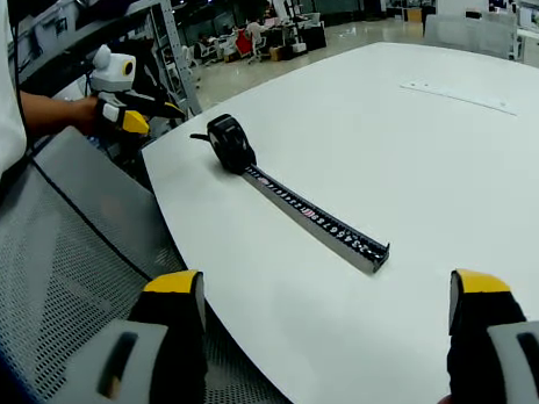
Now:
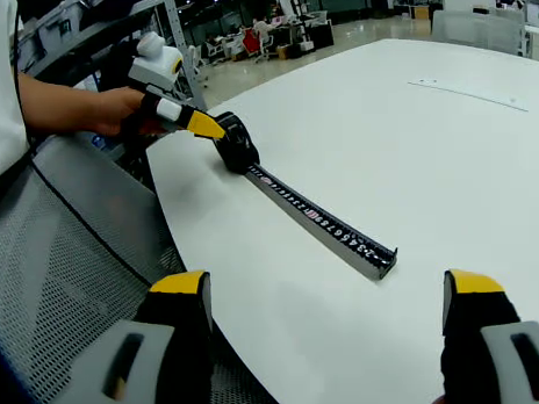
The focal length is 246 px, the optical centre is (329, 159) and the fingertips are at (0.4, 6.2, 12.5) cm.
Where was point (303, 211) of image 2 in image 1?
[300, 210]
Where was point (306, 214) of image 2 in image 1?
[302, 212]
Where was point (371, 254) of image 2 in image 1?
[365, 249]
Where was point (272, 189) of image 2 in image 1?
[269, 189]
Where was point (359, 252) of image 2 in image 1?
[354, 247]
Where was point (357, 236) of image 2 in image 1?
[351, 232]
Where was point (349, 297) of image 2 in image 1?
[344, 292]
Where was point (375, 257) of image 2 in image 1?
[369, 251]
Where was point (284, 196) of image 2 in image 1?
[280, 196]
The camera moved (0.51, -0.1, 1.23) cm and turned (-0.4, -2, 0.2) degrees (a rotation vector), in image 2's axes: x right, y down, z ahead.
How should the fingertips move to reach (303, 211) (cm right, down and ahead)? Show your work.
In image 1: (300, 210)
Lens distortion: small
Without the rotation = (300, 210) rotated by (0.4, 2, -0.2) degrees = (309, 208)
Parallax in x = 309 − 303 = 6 px, too small to triangulate
Estimated depth ≈ 26.4 cm
Right of the camera ≈ -2.8 cm
Down from the camera ≈ 5.8 cm
From the fingertips = (right, down, depth) − fingertips = (-2.8, 5.8, 26.4) − (0.4, 6.2, 12.5) = (-3.2, -0.4, 13.9) cm
Is that point where the fingertips would close? no
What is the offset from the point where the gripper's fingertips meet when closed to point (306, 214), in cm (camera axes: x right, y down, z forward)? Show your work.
In image 1: (302, 212)
Lens distortion: small
Without the rotation = (302, 212) rotated by (0.4, 2, -0.2) degrees = (311, 210)
Parallax in x = 311 − 306 = 5 px, too small to triangulate
Estimated depth ≈ 26.1 cm
Right of the camera ≈ -2.5 cm
Down from the camera ≈ 6.0 cm
From the fingertips = (right, down, depth) − fingertips = (-2.5, 6.0, 26.1) − (0.4, 6.2, 12.5) = (-2.9, -0.2, 13.6) cm
Is that point where the fingertips would close? no
